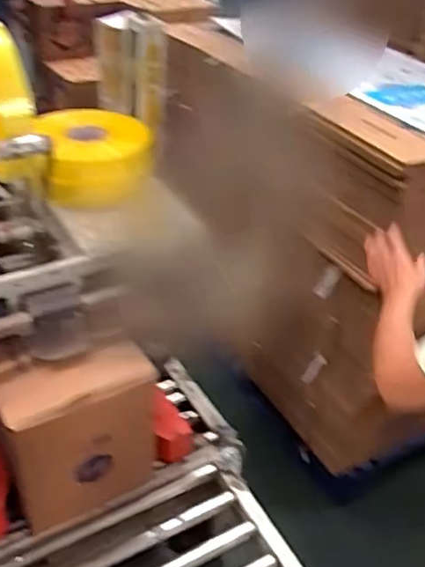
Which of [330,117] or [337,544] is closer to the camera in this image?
[330,117]

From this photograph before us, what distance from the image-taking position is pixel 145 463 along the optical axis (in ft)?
4.04

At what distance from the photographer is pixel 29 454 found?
100.3 centimetres

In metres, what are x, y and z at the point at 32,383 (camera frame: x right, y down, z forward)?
(-0.301, 0.167, 0.972)

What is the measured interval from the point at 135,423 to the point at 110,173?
0.50m

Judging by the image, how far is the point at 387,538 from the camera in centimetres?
174.8

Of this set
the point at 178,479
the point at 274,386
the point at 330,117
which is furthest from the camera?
the point at 274,386

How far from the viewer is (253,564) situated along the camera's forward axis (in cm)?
113.7

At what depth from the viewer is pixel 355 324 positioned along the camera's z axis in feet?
5.04

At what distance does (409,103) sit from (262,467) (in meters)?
1.19

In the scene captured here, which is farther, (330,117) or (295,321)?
(295,321)

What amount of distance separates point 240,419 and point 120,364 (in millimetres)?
1113

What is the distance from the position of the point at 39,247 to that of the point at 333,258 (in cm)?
72.5

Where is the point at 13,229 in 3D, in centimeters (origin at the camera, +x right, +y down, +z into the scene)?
(-37.8, -10.3, 110.9)

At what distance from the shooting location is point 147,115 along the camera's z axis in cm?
136.7

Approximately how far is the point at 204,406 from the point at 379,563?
0.79 metres

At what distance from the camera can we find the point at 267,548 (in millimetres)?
1155

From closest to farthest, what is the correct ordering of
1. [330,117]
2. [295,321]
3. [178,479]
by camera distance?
[178,479] < [330,117] < [295,321]

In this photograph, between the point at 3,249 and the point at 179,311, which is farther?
the point at 179,311

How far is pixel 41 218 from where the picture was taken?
1.14 m

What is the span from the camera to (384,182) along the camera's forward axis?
1247 millimetres

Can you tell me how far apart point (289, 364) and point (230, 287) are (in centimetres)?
28.6

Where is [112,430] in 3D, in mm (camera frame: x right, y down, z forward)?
(-182, 266, 1062)
